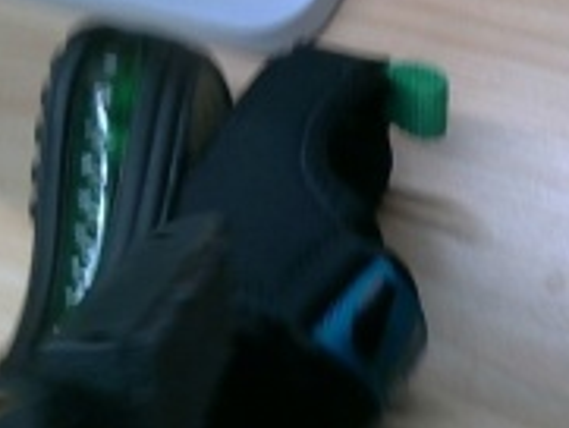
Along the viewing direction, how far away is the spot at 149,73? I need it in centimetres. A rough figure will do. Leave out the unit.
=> 16
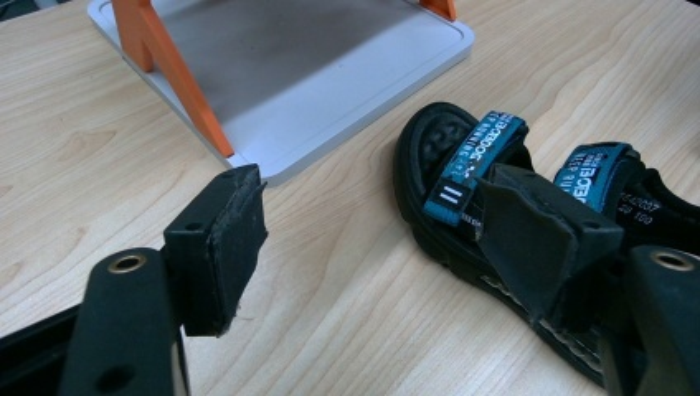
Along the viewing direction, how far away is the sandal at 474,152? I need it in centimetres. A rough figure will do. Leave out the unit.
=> 18
